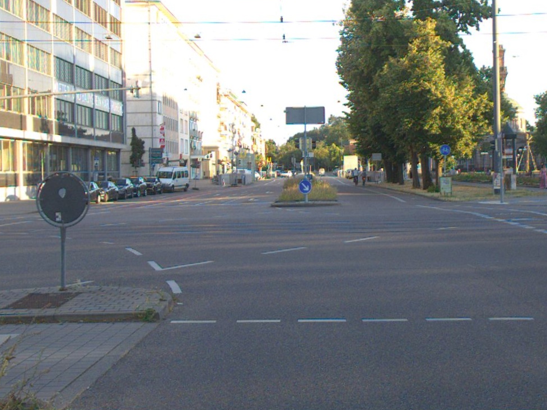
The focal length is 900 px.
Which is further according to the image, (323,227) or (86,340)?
(323,227)

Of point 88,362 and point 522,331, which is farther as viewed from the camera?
point 522,331

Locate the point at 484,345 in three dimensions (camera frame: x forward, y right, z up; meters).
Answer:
(8.24, 1.94, -1.24)

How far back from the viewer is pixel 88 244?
20285 mm

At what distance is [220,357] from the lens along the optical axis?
26.1 feet

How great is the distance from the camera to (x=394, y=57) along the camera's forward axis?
200 ft

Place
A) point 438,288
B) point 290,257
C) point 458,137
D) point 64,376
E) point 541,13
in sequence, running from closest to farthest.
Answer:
point 64,376, point 438,288, point 290,257, point 541,13, point 458,137

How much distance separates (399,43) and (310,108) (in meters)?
23.3

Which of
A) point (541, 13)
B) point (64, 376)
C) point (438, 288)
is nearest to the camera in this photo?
point (64, 376)

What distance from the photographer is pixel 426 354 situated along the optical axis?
26.0 ft

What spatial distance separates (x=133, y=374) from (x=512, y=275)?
26.2 feet

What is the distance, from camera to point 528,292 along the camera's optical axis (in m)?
11.9

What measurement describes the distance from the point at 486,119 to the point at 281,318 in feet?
173

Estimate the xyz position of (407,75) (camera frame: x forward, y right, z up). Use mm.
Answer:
(59957, 8970, 8261)

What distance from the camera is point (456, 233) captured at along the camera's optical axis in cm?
2090

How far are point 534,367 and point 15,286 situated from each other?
8575 millimetres

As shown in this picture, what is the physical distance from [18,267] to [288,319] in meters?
7.86

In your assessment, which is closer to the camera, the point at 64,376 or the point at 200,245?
the point at 64,376

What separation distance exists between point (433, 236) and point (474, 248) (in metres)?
2.72

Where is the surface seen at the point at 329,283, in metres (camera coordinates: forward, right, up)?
(12.97, 0.81, -1.07)

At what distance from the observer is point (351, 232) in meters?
22.4

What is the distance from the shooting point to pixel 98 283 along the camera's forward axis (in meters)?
13.6

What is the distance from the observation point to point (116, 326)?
31.2ft
